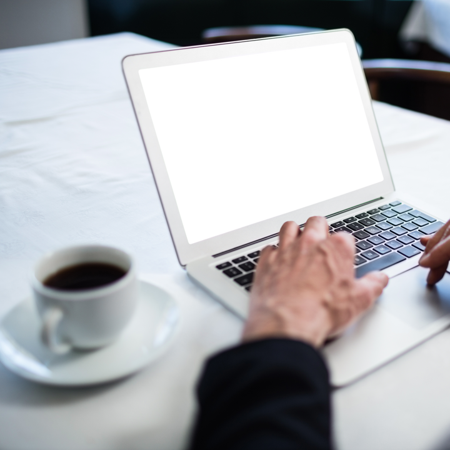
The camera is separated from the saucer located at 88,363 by 511 mm.
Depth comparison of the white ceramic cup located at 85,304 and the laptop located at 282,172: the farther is the laptop.
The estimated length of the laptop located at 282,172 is 419 mm.
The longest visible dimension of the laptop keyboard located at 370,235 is 255 mm.
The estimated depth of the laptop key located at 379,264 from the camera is 655 mm.
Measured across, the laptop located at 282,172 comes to 270 mm.
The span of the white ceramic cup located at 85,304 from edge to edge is 87 mm.
